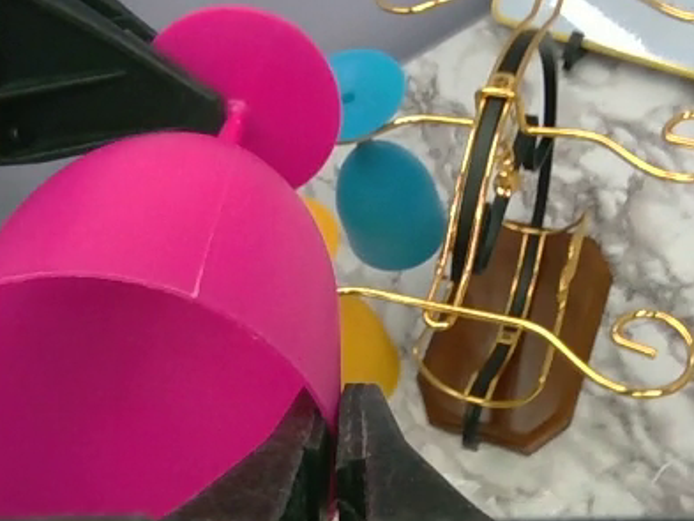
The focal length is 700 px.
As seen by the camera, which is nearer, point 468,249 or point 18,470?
point 18,470

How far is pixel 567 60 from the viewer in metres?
0.75

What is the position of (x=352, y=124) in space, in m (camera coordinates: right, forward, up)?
(0.004, 0.432, 0.083)

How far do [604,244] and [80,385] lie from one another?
57.3 centimetres

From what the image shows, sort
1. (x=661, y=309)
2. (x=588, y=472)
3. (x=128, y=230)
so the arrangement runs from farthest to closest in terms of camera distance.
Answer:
(x=661, y=309)
(x=588, y=472)
(x=128, y=230)

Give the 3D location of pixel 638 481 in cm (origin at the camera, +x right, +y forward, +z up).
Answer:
(23.1, 53.0, -17.4)

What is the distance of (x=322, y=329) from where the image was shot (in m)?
0.14

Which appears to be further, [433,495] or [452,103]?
[452,103]

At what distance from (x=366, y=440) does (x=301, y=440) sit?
0.033 feet

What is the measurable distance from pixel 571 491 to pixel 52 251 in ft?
1.70

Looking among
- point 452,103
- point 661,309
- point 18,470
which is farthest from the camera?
point 452,103

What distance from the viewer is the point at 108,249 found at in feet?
0.38

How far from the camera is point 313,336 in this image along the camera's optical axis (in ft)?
0.42

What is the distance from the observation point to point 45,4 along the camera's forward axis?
0.22 metres

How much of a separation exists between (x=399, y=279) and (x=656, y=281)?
0.776ft

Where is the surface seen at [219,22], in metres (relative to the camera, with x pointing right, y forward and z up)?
(-0.043, 0.243, 0.081)

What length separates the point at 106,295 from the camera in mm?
167

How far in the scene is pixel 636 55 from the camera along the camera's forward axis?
71.2 cm

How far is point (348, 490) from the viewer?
0.09 metres

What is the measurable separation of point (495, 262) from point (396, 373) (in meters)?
0.19

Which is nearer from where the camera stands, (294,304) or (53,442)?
(294,304)

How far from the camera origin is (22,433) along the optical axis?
0.15m

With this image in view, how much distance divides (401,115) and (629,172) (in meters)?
0.26
